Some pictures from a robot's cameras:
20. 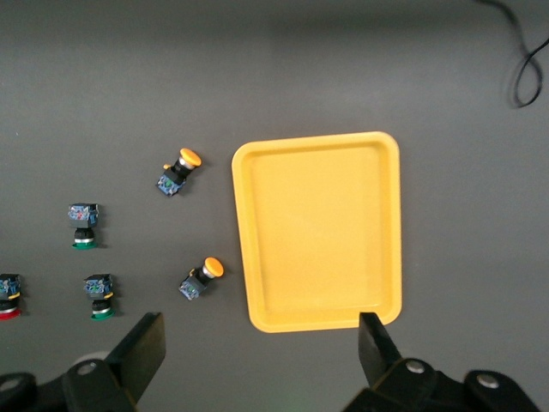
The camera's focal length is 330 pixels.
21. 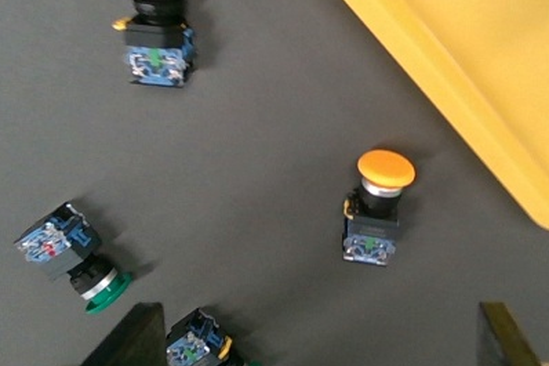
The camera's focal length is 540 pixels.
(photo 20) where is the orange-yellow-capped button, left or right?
Left.
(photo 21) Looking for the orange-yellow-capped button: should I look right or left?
Right.
